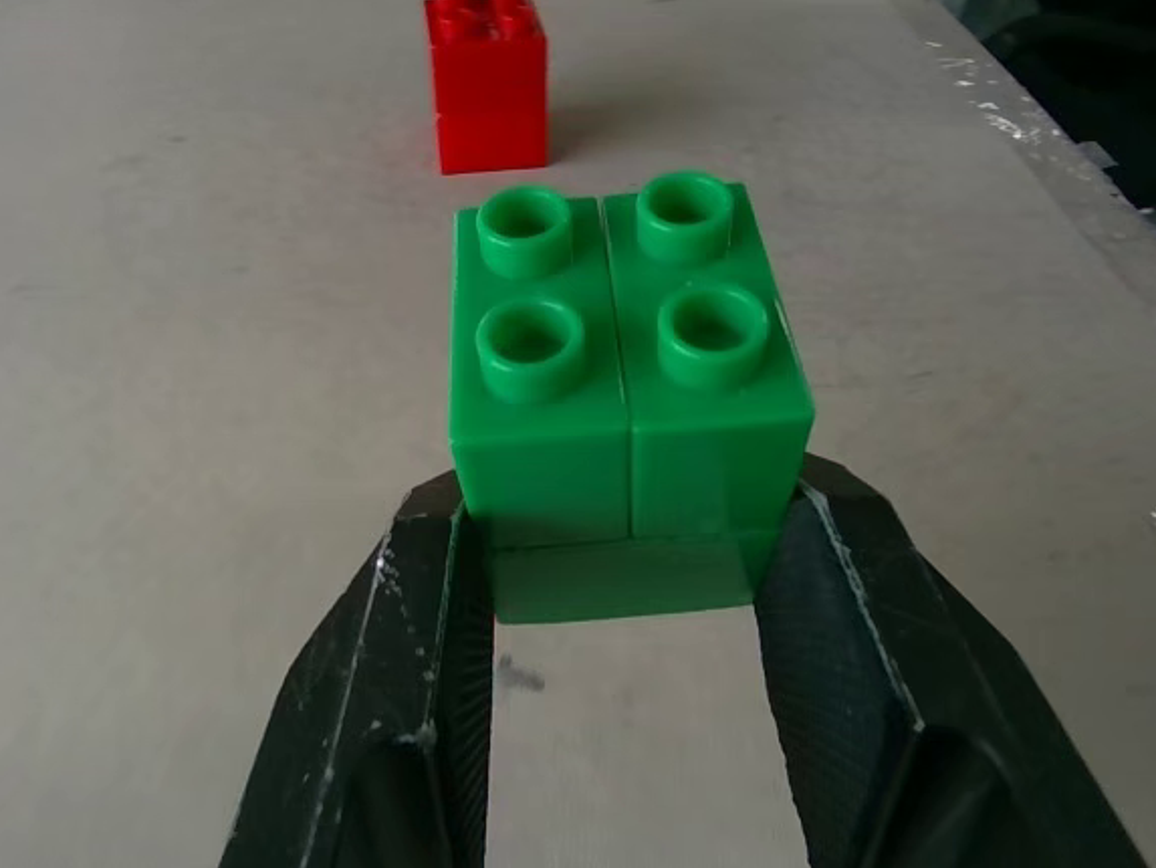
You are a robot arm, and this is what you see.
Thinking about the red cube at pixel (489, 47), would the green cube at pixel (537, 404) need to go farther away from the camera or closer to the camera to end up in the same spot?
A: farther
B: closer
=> A
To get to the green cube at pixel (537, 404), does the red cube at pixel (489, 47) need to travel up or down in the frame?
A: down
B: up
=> A
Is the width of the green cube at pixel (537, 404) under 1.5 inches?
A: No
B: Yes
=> B
